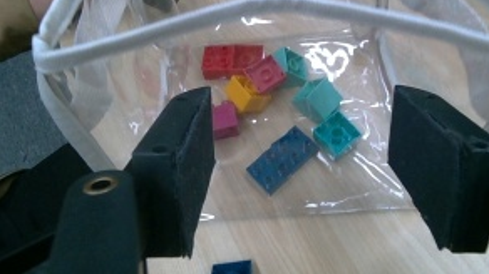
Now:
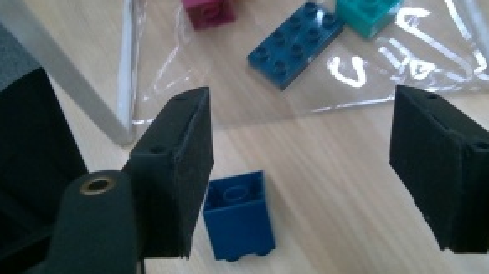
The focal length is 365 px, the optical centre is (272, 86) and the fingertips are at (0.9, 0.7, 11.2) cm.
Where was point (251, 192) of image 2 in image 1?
out of view
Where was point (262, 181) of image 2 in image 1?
[250, 268]
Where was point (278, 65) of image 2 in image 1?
[269, 176]
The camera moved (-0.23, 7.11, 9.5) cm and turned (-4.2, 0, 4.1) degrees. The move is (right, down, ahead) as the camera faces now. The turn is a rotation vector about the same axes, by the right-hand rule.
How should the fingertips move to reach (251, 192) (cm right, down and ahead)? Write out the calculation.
Same point in image 1: out of view, so can't triangulate
Depth by eye ~ 19.7 cm
Right of the camera = (x - centre x) * depth / focal length = (251 - 272) * 19.7 / 365 = -1.1 cm
Down from the camera = (y - centre y) * depth / focal length = (192 - 86) * 19.7 / 365 = 5.7 cm
Offset = (right, down, depth) - fingertips = (-1.1, 5.7, 19.7) - (0.9, 0.7, 11.2) = (-2.0, 5.0, 8.5) cm
If I closed now, would that point be between the fingertips? no
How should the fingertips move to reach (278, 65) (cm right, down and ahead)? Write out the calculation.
Same point in image 1: (269, 176)
Lens distortion: small
Without the rotation = (269, 176) rotated by (4.2, 0, -4.1) degrees = (274, 148)
Shift in y = 148 - 65 = 83 px
Pixels from centre = 148 - 86 = 62 px
Depth = (focal length * move down - pixels from centre * move ahead) / shift = (365 * 7.11 - 62 * 9.5) / 83 = (2595.15 - 589) / 83 = 2006.15 / 83 = 24.2 cm
Right of the camera = (x - centre x) * depth / focal length = (278 - 272) * 24.2 / 365 = 0.4 cm
Down from the camera = (y - centre y) * depth / focal length = (65 - 86) * 24.2 / 365 = -1.4 cm
Offset = (right, down, depth) - fingertips = (0.4, -1.4, 24.2) - (0.9, 0.7, 11.2) = (-0.5, -2.1, 13.0) cm
If I closed now, would that point be between the fingertips? no
